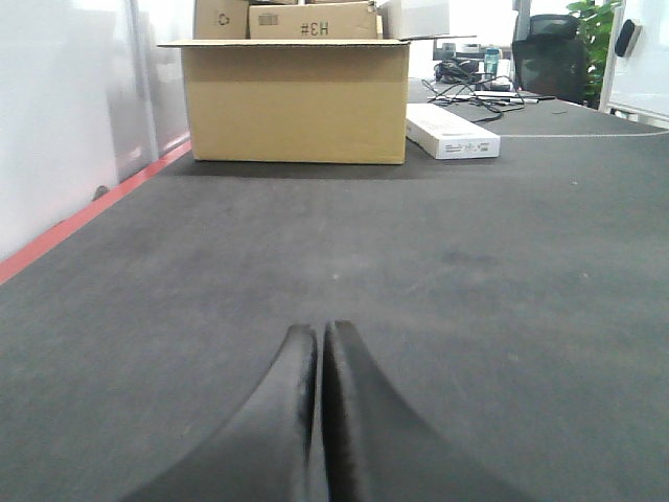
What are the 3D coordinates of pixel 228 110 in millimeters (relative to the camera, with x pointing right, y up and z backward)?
(-198, 241, -1050)

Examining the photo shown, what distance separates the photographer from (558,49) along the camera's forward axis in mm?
3358

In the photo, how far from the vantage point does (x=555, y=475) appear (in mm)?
316

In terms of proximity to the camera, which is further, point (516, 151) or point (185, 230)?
point (516, 151)

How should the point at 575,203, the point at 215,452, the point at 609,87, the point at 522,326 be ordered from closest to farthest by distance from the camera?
the point at 215,452 → the point at 522,326 → the point at 575,203 → the point at 609,87

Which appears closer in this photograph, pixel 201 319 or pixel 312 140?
pixel 201 319

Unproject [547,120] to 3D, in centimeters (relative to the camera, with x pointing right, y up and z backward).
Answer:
(68.3, 33.2, -160.1)

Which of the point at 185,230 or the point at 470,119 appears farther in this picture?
the point at 470,119

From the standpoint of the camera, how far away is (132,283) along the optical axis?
22.10 inches

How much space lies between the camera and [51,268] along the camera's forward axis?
60.3cm

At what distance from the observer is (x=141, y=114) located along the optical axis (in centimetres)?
112.2

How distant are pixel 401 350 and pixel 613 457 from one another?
0.544ft

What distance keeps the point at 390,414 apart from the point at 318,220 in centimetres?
67.4

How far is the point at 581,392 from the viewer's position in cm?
38.7

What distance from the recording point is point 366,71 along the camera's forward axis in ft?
3.264

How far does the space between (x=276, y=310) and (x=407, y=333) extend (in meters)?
0.129

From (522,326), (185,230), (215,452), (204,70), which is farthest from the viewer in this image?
(204,70)

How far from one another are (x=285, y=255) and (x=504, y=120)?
1211 millimetres

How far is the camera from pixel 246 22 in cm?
104.7

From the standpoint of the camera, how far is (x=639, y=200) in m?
0.831

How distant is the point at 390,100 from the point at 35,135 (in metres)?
0.624

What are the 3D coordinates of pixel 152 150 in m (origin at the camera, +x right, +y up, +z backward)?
(-0.395, 0.178, -1.173)

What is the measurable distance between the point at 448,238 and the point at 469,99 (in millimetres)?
1569
